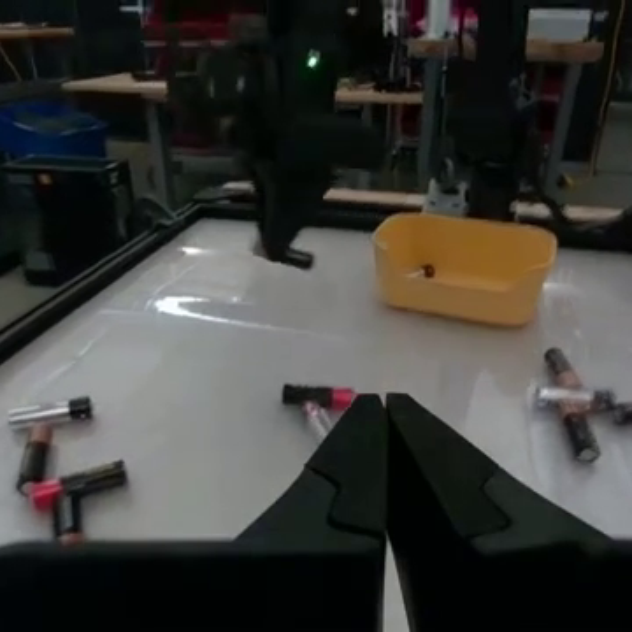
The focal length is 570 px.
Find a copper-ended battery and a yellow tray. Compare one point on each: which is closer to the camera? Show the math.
Copper-ended battery: pixel (574, 409), depth ~ 36.6 cm
Yellow tray: pixel (488, 257), depth ~ 54.5 cm
Depths: 36.6 < 54.5
Closer to the camera: copper-ended battery
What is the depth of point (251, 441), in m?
0.353
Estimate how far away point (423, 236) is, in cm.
56.1
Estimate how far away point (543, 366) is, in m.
0.431
